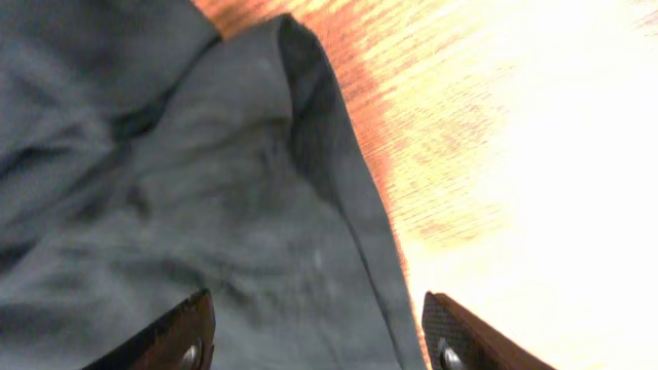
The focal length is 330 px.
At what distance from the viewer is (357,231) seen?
0.431 feet

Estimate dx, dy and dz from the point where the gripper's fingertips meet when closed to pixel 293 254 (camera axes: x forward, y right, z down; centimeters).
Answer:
(4.3, -1.3, -0.6)

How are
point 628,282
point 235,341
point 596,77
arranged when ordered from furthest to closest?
point 235,341 → point 628,282 → point 596,77

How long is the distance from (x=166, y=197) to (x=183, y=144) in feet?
0.082

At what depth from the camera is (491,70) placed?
0.108 m

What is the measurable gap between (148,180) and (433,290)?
4.89 inches

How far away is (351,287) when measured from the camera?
0.464 ft

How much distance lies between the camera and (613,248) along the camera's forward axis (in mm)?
125

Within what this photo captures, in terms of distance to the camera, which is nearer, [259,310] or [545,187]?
[545,187]

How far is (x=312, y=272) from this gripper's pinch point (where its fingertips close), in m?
0.046

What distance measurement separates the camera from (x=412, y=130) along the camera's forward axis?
117 millimetres

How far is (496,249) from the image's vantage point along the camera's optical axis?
130 millimetres

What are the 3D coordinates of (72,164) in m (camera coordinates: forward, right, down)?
(0.136, -0.104, -0.008)

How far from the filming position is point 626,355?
14.0cm

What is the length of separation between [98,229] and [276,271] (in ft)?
0.265

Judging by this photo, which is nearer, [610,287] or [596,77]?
[596,77]

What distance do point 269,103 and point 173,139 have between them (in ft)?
0.133

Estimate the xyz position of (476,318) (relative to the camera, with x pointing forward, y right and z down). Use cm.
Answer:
(7.4, 3.4, 3.0)

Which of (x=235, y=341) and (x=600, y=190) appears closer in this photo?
(x=600, y=190)

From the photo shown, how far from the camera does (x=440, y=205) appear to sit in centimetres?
12.6

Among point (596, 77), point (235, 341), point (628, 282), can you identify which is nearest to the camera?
point (596, 77)

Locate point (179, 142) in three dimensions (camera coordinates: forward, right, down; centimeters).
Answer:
(12.4, -5.5, -1.6)

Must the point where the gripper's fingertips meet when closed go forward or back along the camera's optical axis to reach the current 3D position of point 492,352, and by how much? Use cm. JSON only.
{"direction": "back", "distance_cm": 3.4}

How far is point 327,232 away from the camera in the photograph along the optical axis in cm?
13.3

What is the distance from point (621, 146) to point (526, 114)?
0.035m

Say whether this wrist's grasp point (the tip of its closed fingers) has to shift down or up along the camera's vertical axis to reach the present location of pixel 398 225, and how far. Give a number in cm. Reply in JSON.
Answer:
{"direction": "up", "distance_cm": 1.9}

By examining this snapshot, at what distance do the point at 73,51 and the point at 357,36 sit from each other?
0.100 metres
